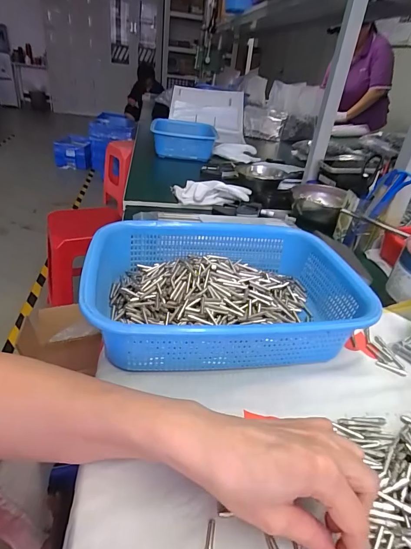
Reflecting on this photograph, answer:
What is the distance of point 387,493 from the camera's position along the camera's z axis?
0.787 feet

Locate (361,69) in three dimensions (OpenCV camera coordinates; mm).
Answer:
(847, -1111, 1836)

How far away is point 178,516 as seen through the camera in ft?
0.72

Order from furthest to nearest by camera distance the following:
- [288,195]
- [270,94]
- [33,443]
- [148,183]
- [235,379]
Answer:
[270,94] → [148,183] → [288,195] → [235,379] → [33,443]

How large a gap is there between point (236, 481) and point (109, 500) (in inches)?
3.68

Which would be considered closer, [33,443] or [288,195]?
[33,443]

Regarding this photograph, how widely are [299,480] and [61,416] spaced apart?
15.6cm

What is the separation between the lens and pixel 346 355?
0.37 m

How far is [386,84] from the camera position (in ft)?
6.36

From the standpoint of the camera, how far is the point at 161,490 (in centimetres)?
23.2

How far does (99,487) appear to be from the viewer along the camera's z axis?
0.23 m

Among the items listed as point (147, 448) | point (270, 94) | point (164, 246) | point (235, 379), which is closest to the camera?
point (147, 448)

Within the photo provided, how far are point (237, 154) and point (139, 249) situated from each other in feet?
2.62

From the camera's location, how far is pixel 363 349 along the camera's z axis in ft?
1.25

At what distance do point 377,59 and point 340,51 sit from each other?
1.56 metres

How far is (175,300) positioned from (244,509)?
0.749 feet

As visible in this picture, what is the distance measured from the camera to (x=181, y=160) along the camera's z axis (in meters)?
1.04

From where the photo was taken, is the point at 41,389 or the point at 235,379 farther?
the point at 235,379

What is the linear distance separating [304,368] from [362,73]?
6.823ft

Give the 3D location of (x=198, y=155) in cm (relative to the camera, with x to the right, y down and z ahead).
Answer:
(-2.2, -36.3, 102.9)

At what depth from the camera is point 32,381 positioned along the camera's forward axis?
0.815 feet

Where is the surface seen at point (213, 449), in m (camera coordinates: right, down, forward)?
(0.005, 0.104, 0.201)
